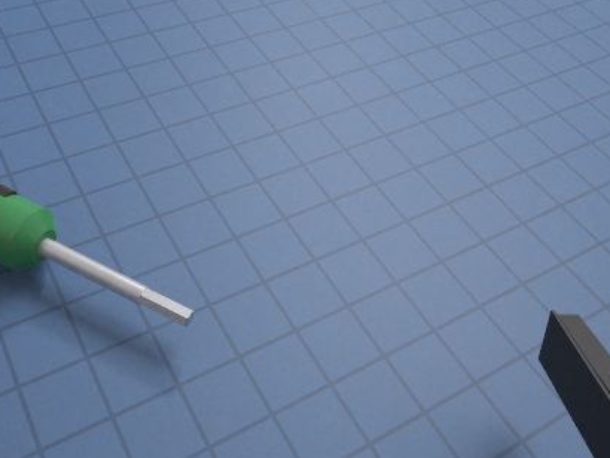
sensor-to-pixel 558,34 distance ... 8.3 inches
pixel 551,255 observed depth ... 6.1 inches
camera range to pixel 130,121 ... 6.4 inches
